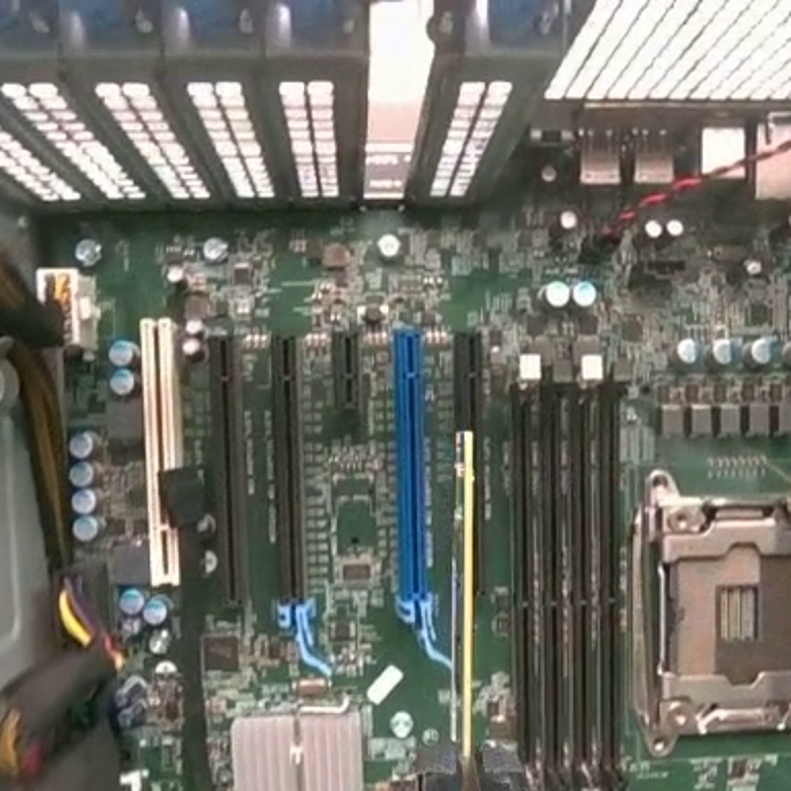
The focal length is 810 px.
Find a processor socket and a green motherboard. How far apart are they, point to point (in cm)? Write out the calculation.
Processor socket: pixel (732, 576), depth ≈ 28.5 cm
Green motherboard: pixel (695, 356), depth ≈ 27.5 cm
Gap in the image plane ≈ 7.8 cm
Depth gap = 28.5 - 27.5 = 1.0 cm
Straight-line distance = sqrt(gap in the image plane^2 + depth gap^2) = sqrt(7.8^2 + 1.0^2) = 7.9 cm
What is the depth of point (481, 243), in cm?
27.5
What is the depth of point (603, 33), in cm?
19.9
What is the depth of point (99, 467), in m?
0.271
